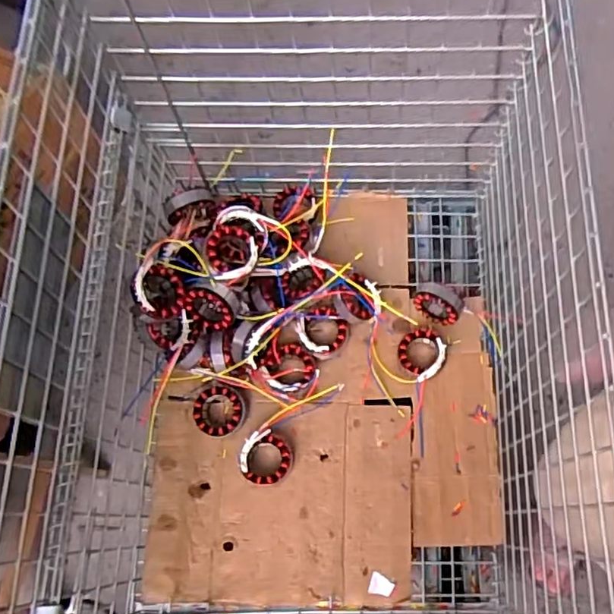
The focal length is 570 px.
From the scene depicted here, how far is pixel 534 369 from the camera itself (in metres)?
0.71

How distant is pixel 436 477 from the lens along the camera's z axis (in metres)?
0.91

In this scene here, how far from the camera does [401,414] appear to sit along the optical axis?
95.7 centimetres

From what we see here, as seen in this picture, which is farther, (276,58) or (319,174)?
(319,174)

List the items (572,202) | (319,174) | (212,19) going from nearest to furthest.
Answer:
(572,202) → (212,19) → (319,174)

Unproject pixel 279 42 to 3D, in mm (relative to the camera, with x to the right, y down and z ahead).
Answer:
(-30, -338, 801)

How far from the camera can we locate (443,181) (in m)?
1.06

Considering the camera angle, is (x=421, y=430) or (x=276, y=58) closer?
(x=276, y=58)

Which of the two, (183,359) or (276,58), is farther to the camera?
(183,359)

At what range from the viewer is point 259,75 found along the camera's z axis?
0.85m

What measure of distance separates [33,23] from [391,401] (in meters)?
0.69

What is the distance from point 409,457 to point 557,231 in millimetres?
460

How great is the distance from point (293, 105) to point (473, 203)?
0.40m

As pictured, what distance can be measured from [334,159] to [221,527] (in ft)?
2.13

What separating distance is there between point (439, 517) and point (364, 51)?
0.70 meters

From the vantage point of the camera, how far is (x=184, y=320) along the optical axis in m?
0.96

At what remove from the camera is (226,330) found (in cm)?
95.1

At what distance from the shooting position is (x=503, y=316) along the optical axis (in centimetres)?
90.3

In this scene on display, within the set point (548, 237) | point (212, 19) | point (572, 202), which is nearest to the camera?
point (572, 202)

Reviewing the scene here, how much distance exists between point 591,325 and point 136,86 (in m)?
0.71

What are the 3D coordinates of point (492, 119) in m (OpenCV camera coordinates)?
(0.293, -0.287, 0.908)

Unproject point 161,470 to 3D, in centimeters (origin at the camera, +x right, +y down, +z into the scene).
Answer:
(-23.6, 27.3, 93.7)

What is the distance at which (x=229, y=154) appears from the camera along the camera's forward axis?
1.02 m
